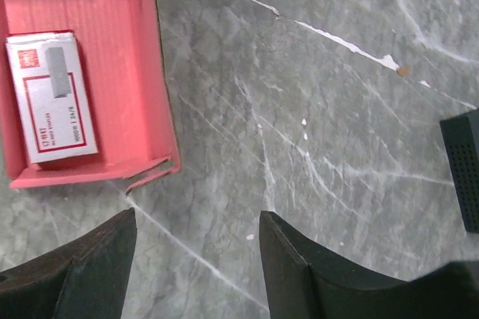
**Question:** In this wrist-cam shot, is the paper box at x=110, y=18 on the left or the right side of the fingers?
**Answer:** left

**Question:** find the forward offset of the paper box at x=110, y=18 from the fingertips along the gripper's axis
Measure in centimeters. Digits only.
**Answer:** 13.5

